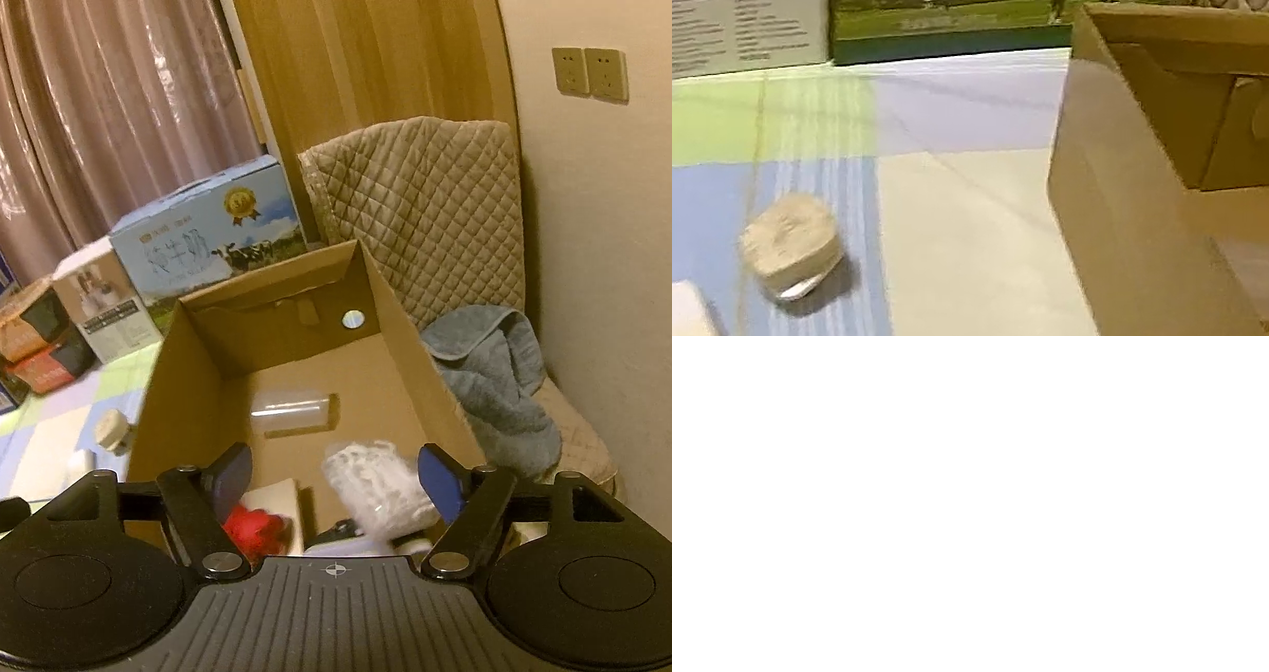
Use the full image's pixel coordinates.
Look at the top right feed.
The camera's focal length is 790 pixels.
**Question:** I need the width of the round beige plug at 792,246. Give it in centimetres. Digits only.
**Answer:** 5.0

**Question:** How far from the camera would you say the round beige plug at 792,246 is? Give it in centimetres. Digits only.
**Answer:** 36.6

